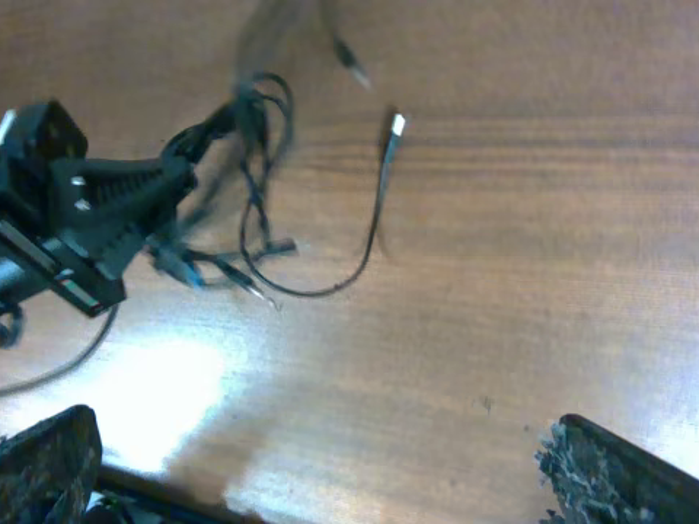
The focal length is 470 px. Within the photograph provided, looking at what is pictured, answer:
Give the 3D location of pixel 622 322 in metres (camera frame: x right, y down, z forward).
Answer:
(0.177, 0.039, 0.312)

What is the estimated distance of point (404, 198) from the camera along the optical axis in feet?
1.195

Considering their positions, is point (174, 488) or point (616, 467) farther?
point (174, 488)

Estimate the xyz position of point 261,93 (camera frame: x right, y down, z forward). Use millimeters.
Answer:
(-77, -147, 409)

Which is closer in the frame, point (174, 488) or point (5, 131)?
point (5, 131)

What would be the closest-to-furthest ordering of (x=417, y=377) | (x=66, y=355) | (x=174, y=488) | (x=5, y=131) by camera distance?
(x=5, y=131) < (x=417, y=377) < (x=174, y=488) < (x=66, y=355)

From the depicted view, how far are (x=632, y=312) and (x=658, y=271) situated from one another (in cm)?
3.0

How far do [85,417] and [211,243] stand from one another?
1.190ft

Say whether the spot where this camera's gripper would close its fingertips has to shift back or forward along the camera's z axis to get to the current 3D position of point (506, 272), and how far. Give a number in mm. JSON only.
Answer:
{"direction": "forward", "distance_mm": 244}

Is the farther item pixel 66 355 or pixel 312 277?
pixel 66 355

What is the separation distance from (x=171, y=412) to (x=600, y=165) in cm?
43.5

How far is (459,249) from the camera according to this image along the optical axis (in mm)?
350

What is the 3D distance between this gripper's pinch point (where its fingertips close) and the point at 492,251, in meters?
0.272

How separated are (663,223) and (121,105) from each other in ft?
1.590

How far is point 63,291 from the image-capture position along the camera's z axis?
0.268 meters

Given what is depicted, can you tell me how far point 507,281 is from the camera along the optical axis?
0.339 meters

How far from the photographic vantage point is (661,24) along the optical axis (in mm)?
296

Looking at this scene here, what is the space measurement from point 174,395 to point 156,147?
0.248 metres

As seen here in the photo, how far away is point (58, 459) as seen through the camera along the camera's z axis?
0.257 feet

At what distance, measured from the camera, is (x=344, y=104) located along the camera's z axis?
0.380m

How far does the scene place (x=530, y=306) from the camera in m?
0.333

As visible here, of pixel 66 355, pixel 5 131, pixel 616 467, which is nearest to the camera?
pixel 616 467

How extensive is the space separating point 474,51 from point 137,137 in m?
0.331

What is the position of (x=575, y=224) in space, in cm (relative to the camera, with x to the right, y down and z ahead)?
(15.0, -2.5, 32.0)

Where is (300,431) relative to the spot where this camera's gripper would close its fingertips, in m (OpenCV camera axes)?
(-0.039, 0.113, 0.316)

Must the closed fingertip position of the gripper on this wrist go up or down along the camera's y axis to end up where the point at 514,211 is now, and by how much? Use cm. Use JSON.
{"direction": "up", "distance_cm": 7.0}

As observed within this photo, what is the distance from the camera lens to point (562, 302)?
326 millimetres
